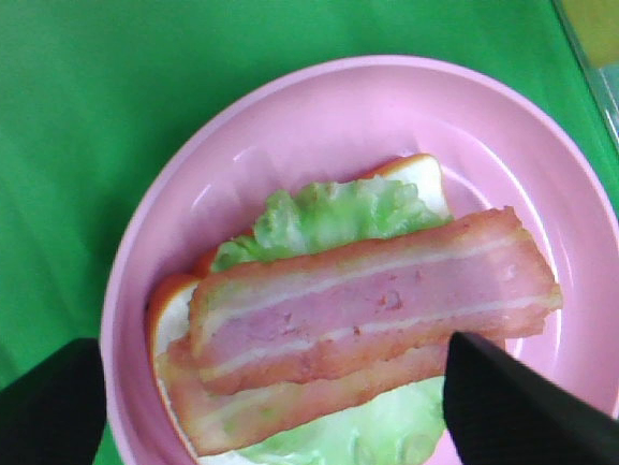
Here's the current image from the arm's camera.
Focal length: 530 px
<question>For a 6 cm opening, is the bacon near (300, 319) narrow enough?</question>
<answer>Yes.</answer>
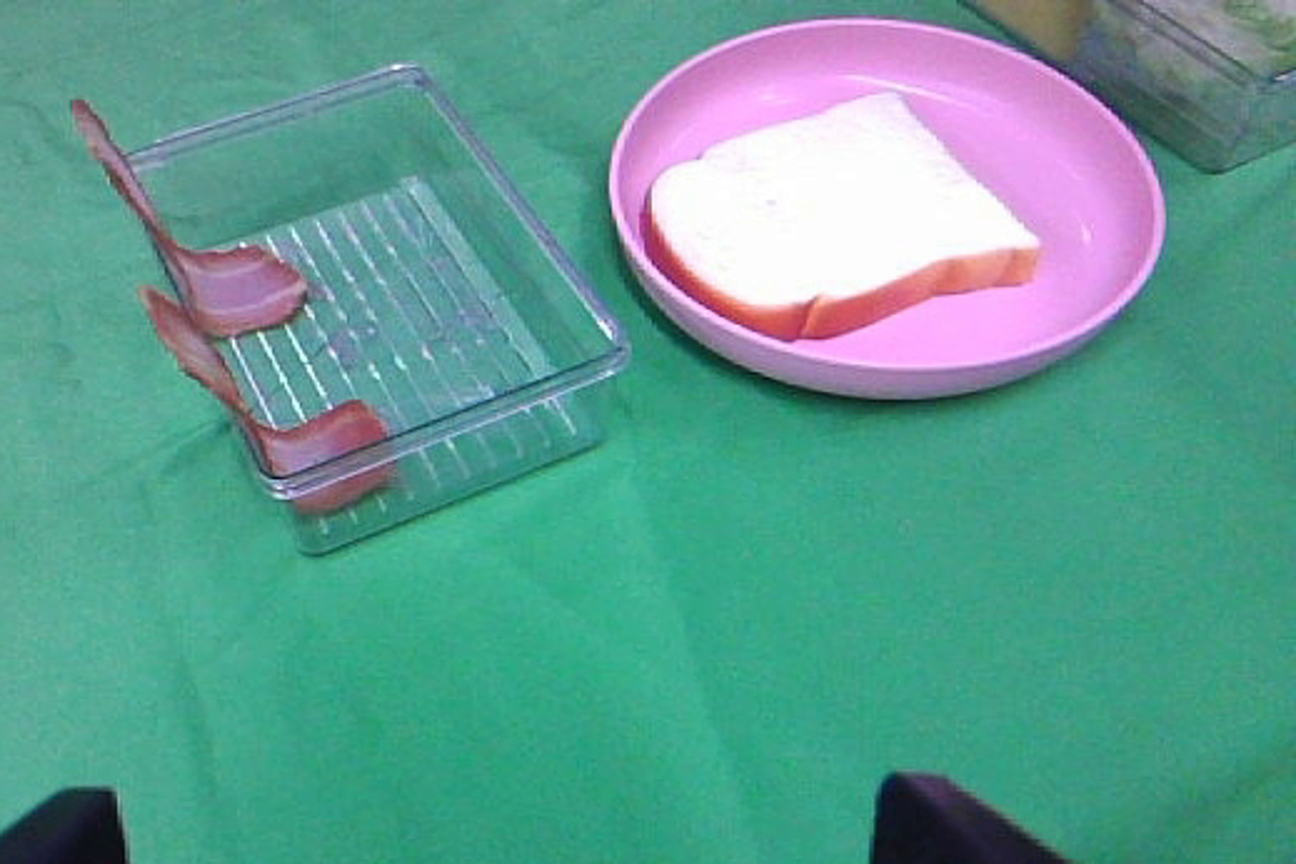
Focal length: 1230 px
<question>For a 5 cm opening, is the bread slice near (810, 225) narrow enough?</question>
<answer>No.</answer>
